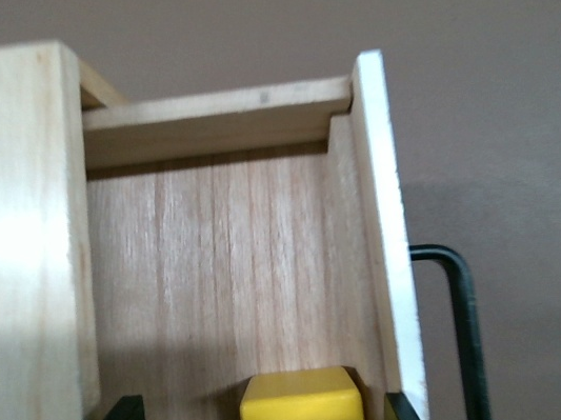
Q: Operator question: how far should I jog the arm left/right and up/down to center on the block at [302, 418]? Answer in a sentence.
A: Lining up the fingers on the block at [302, 418] means moving them 1.5 centimetres right and 0.6 centimetres down.
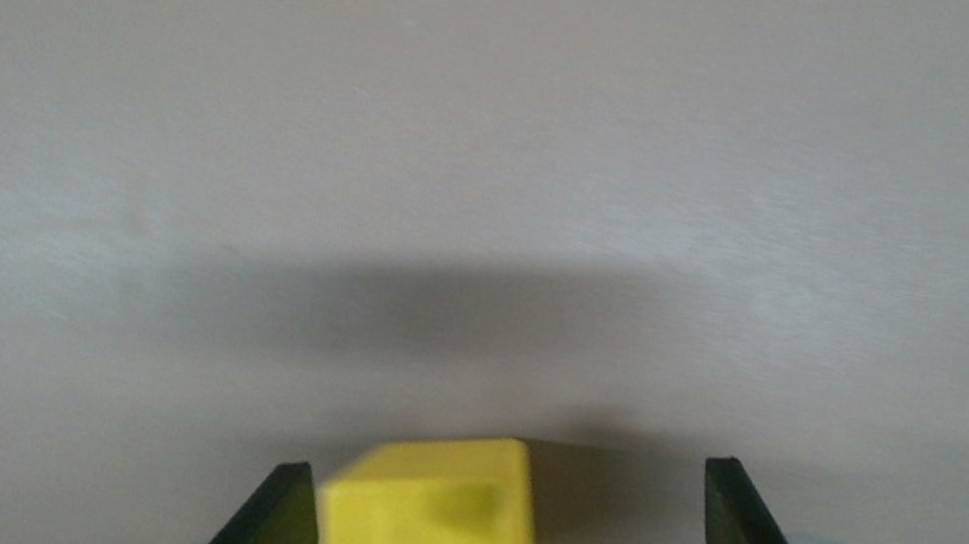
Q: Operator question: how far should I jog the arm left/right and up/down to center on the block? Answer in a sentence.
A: Lining up the fingers on the block means moving them 2.3 centimetres left and 1.8 centimetres down.
